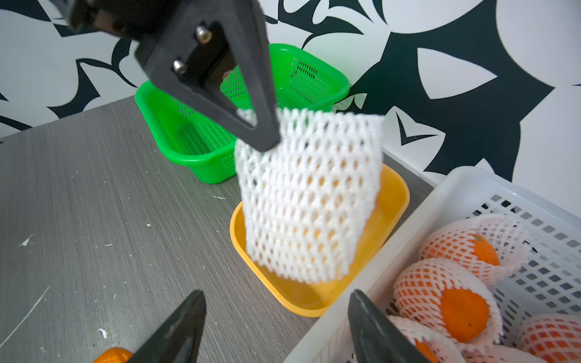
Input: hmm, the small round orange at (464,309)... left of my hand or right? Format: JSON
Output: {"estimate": "right"}
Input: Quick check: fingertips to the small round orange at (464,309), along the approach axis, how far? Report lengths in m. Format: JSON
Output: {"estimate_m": 0.061}
